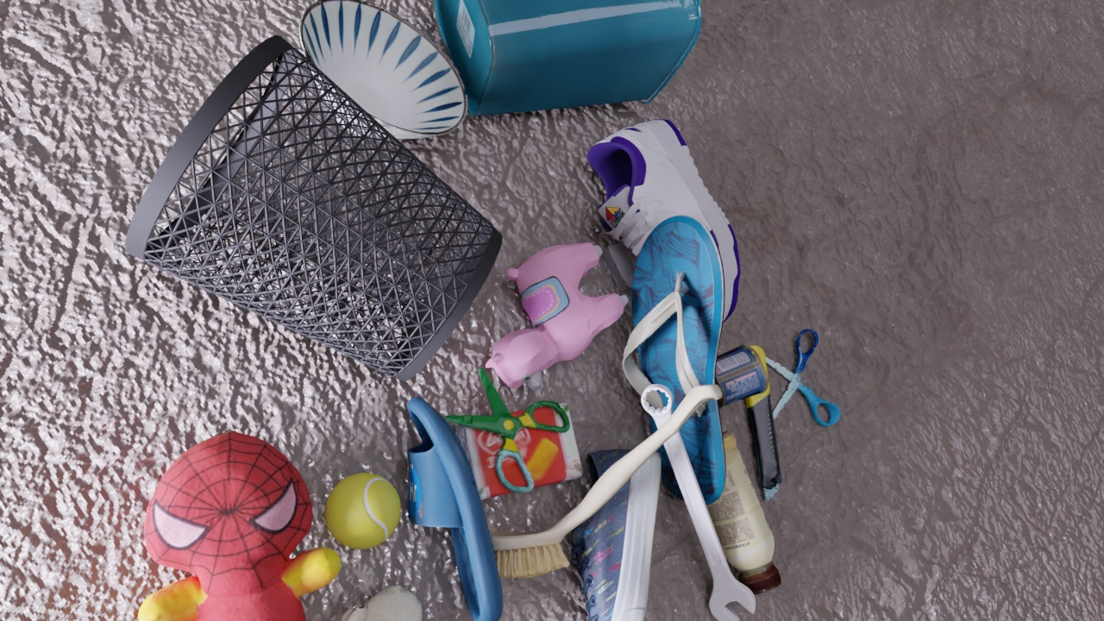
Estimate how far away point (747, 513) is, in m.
0.80
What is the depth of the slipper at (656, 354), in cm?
78.8
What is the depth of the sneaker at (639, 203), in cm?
84.6
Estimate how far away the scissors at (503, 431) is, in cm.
74.9
